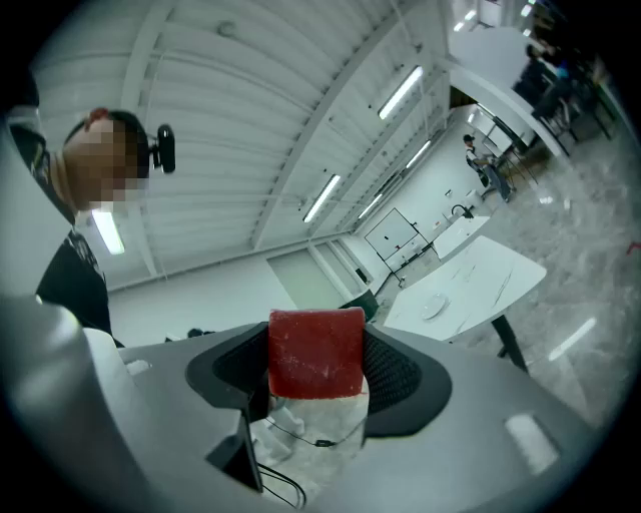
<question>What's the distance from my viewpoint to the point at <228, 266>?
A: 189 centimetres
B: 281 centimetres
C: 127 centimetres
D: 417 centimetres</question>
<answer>B</answer>
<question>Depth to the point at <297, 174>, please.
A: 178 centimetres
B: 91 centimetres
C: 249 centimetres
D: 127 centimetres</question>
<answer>C</answer>
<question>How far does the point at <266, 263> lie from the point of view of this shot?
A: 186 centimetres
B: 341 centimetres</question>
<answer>B</answer>
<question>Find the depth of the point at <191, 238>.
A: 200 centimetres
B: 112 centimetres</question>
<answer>A</answer>
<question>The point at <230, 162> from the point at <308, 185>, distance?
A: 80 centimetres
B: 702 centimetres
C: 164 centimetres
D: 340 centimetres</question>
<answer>C</answer>
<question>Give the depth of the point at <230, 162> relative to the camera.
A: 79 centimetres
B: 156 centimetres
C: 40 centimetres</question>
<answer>B</answer>
